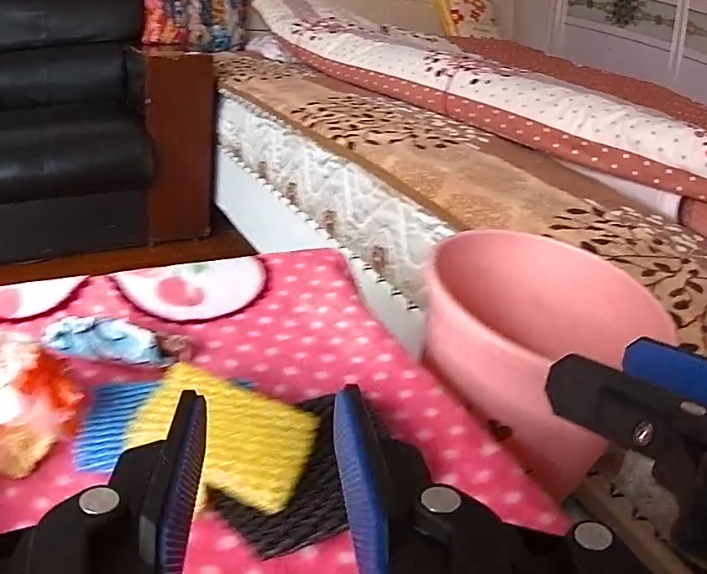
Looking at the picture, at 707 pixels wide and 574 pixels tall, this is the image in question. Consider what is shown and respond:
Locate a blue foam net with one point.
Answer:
(108, 431)

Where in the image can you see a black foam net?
(310, 503)

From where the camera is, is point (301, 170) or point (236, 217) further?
point (236, 217)

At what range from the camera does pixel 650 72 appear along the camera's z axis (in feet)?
7.685

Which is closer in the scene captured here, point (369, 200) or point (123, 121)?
point (369, 200)

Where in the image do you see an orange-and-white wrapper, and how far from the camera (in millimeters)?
(12, 389), 194 millimeters

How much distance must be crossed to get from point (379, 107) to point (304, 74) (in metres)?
0.408

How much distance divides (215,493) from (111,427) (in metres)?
0.063

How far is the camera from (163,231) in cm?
137.0

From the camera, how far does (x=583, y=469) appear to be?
15.04 inches

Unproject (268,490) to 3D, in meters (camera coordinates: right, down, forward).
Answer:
(-0.034, 0.088, 0.209)

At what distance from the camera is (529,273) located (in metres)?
0.499

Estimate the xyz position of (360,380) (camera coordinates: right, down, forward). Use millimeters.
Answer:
(5, 58, 320)

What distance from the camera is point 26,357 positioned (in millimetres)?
201

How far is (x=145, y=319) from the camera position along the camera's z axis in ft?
1.097

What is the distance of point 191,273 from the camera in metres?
0.376

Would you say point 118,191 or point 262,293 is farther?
point 118,191

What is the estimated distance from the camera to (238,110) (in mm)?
1217

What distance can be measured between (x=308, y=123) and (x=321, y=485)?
0.812 m

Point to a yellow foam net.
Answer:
(234,440)

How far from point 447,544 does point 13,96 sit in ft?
5.624

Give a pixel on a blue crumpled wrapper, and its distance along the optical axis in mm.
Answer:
(100, 341), 281 mm
